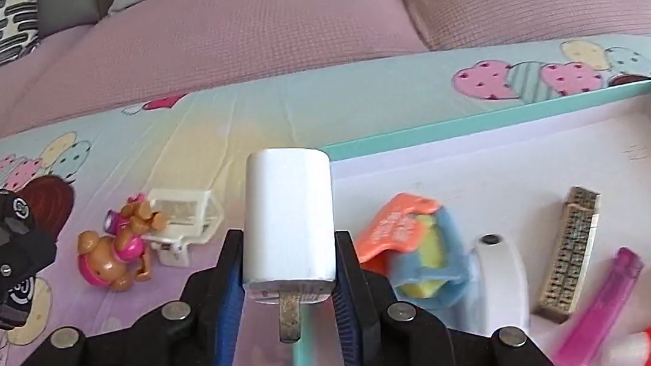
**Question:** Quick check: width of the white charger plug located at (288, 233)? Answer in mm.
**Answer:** 25 mm.

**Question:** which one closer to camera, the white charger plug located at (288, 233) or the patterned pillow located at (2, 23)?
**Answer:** The white charger plug.

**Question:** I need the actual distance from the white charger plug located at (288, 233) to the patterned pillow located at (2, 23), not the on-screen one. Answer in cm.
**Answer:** 117.7 cm.

